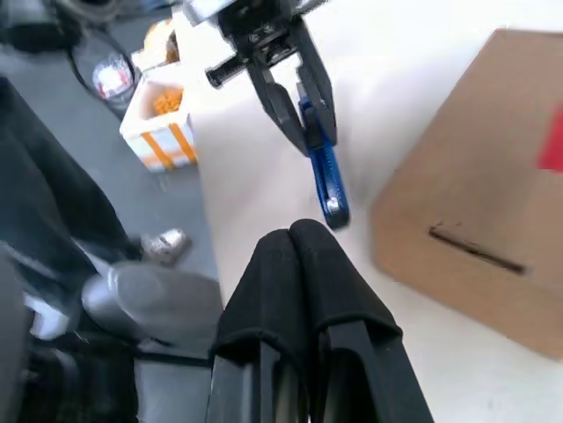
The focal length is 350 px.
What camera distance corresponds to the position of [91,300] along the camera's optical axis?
375 millimetres

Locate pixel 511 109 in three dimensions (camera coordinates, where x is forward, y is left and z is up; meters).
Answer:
(0.168, -0.117, 0.047)

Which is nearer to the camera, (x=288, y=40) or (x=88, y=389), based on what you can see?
(x=288, y=40)

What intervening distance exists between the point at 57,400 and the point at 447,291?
30.7 centimetres

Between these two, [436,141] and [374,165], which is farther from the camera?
[374,165]

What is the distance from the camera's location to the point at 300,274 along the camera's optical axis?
0.235ft

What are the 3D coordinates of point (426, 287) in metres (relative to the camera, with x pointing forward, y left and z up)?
(0.180, -0.080, -0.043)

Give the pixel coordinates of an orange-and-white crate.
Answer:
(163, 123)

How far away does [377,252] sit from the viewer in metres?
0.198

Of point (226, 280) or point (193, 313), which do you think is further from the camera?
point (193, 313)

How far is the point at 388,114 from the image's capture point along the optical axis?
0.266 metres

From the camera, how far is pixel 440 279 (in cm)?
17.6

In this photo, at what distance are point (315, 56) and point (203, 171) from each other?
13.5cm

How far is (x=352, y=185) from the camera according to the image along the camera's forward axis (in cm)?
23.4

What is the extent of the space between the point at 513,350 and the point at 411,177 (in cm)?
9.2

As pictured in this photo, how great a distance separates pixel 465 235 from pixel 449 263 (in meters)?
0.027

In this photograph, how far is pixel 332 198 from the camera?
19.8cm

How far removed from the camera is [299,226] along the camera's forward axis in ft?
0.282
